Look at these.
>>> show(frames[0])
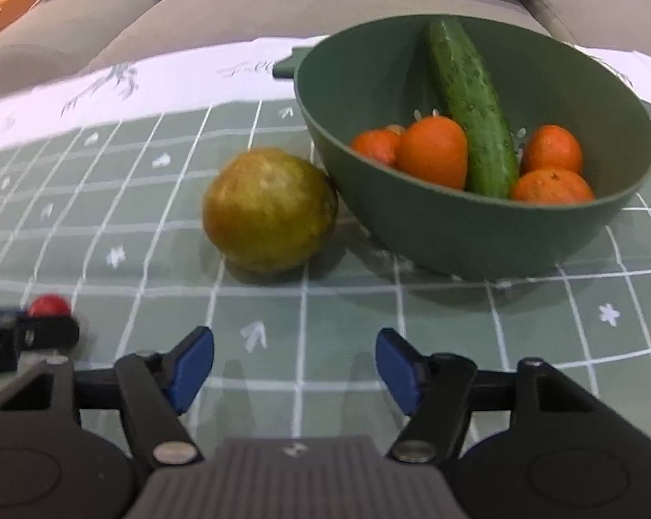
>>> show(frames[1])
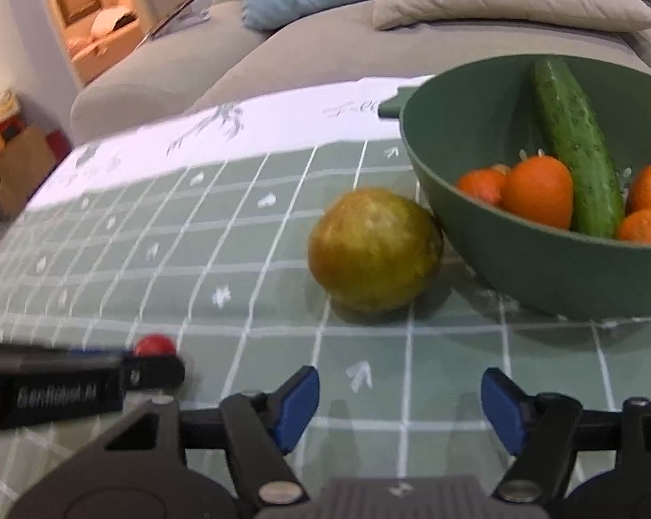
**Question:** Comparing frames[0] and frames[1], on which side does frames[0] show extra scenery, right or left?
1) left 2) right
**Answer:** 2) right

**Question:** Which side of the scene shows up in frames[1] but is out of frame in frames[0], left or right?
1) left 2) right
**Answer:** 1) left

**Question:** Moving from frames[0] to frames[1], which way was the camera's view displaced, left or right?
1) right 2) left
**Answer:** 2) left

